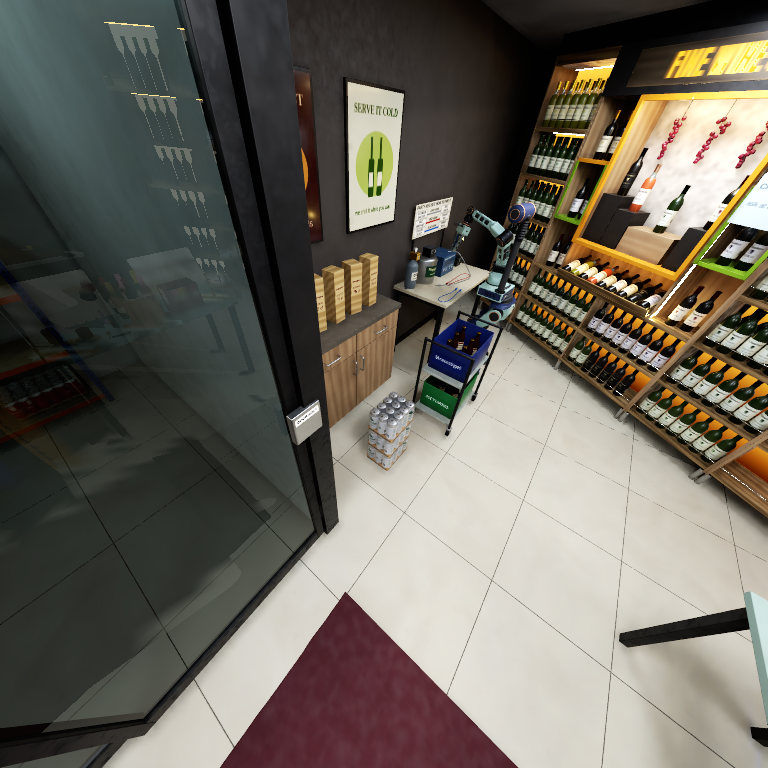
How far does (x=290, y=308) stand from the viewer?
69.9 centimetres

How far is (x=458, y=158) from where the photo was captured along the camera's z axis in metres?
2.533

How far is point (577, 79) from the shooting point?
257.2cm

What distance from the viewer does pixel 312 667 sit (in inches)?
50.64

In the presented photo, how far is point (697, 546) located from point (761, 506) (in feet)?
1.756

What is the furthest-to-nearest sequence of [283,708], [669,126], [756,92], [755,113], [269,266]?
[669,126] → [755,113] → [756,92] → [283,708] → [269,266]

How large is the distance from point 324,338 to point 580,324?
2.473 m

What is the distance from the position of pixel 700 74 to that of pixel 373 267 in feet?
7.453

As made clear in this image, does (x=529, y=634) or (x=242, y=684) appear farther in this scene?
(x=529, y=634)

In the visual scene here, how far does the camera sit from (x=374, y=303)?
2.124m

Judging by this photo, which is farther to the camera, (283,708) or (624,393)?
(624,393)

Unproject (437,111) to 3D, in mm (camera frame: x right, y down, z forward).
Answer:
(388, -1977, 2041)

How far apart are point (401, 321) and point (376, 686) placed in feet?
9.013

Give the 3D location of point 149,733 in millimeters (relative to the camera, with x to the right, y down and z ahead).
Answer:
(-937, 1397, 1124)

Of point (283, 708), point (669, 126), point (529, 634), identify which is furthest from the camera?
point (669, 126)

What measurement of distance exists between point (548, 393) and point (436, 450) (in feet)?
4.656

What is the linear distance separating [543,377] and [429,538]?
84.06 inches

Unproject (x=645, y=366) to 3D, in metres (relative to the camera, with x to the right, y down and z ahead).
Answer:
(2.172, -0.145, 2.337)

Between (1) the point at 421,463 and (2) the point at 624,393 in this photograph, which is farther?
(2) the point at 624,393

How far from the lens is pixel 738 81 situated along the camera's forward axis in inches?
62.43

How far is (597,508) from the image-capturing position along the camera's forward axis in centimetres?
194.6

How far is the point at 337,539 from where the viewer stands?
5.546 ft

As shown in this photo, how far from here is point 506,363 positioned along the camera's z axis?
3110mm
